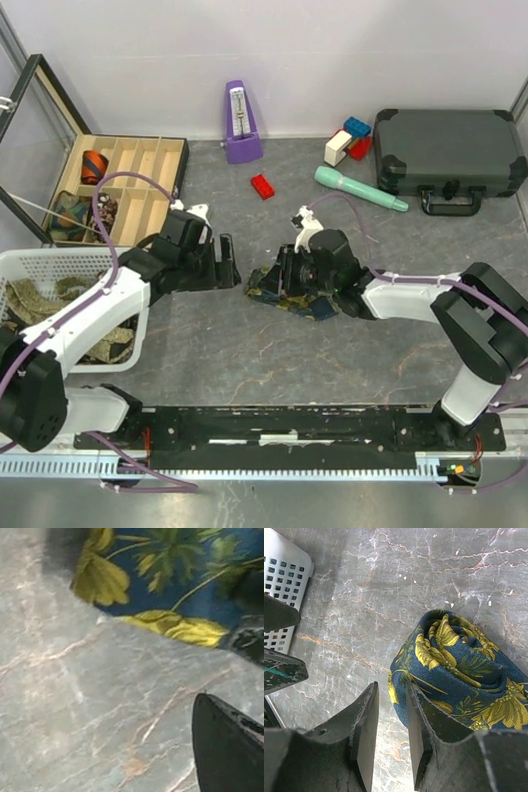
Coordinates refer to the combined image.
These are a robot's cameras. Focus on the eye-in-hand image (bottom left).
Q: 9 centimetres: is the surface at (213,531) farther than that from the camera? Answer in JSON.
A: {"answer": true}
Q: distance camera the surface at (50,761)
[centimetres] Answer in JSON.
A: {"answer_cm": 26.1}
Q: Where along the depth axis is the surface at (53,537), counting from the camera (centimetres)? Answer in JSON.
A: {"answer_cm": 23.0}
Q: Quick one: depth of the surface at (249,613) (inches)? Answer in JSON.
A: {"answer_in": 8.2}
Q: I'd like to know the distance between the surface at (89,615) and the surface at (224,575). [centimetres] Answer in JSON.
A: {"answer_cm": 6.8}
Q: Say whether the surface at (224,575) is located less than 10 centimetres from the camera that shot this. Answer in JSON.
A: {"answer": false}
